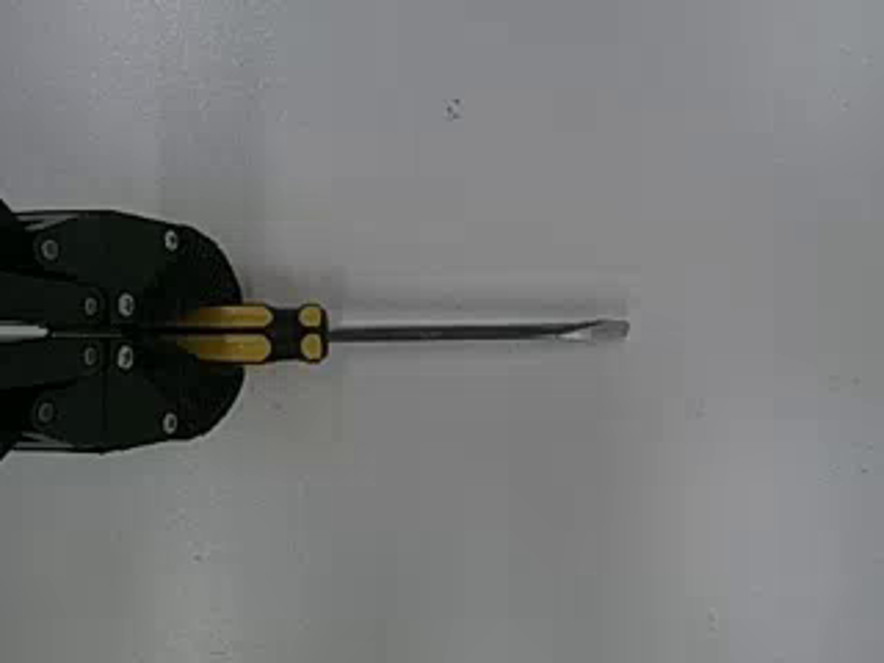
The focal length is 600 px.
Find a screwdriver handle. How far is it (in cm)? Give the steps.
Pixel: (250, 335)
Endpoints: (172, 334), (327, 334)
Size in the image = 327 - 172 = 155 px
Actual size ≈ 4.5 cm
Depth = focal length × actual size / size in the image = 600 × 4.5 / 155 = 17.4 cm
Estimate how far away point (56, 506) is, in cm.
20.1
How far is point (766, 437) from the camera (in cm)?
22.7
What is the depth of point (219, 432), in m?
0.206
